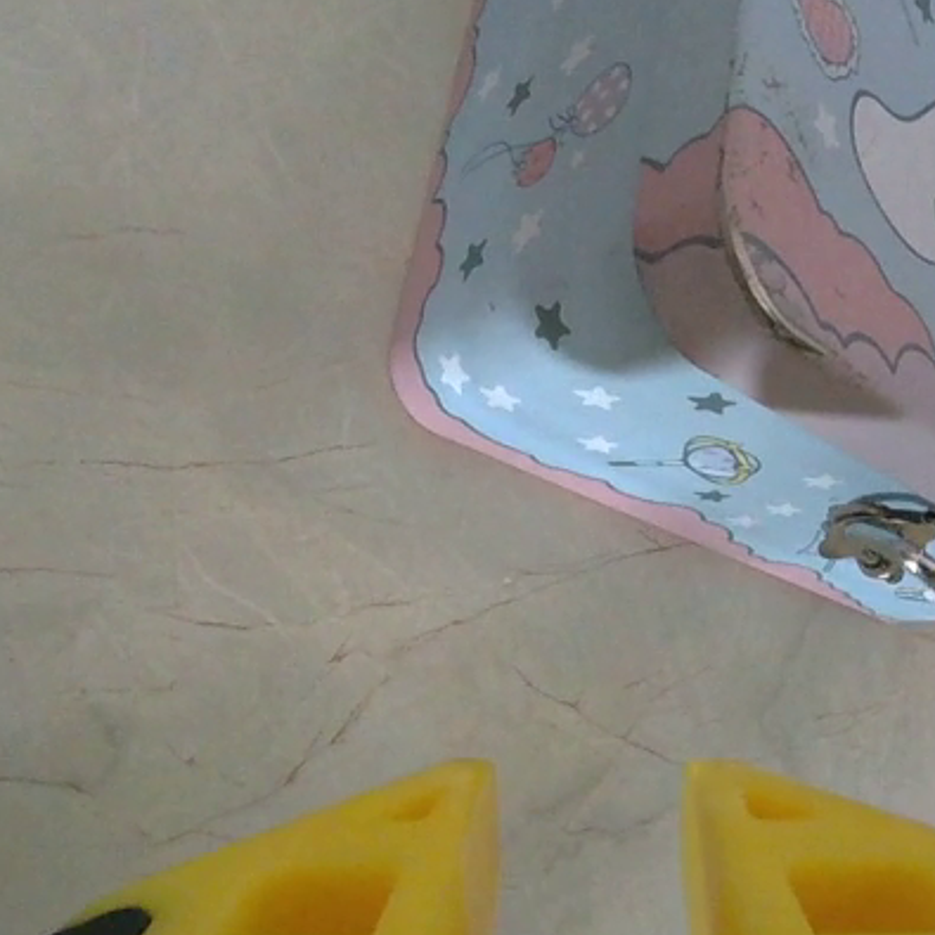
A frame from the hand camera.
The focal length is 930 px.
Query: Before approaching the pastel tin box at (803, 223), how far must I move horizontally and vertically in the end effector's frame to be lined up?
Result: right by 2.7 cm, up by 4.8 cm
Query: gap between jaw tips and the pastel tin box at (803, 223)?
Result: 7.3 cm
